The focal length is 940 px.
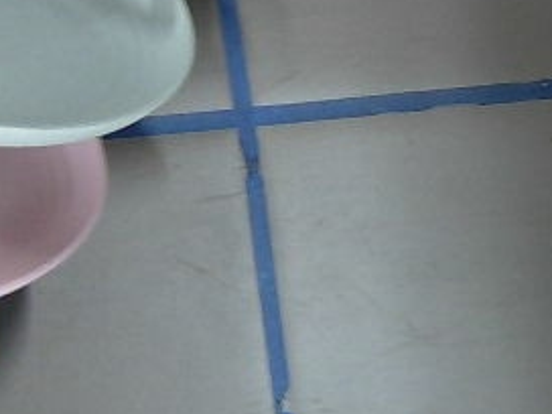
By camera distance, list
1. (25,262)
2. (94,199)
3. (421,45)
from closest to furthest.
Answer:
(25,262)
(94,199)
(421,45)

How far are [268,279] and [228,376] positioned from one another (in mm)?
59

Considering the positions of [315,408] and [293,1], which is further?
[315,408]

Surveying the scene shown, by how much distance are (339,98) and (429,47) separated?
0.171 ft

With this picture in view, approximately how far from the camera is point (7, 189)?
432 millimetres

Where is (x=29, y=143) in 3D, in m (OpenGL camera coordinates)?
(-0.093, 0.025, -0.377)

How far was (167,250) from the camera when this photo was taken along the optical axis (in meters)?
0.51

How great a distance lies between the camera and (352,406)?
50.8 centimetres

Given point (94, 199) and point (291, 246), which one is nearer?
point (94, 199)

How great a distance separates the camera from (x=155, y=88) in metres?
0.42

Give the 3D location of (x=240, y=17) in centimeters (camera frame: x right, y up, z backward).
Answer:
(-1.8, 9.6, -47.8)

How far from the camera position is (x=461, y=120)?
1.543ft

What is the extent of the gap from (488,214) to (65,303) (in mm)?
228

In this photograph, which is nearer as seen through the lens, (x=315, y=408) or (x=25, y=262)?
(x=25, y=262)

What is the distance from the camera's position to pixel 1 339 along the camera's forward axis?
53.1 cm

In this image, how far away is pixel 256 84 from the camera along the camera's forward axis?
19.03 inches

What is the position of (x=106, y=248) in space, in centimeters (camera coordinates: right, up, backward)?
(-8.8, -2.2, -51.2)

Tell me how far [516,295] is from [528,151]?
7.7 cm

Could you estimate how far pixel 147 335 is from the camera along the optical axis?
0.52 m

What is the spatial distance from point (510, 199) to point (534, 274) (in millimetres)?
42

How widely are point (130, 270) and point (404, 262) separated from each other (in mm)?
145

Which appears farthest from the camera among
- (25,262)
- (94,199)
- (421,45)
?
(421,45)

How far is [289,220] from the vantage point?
0.49 metres
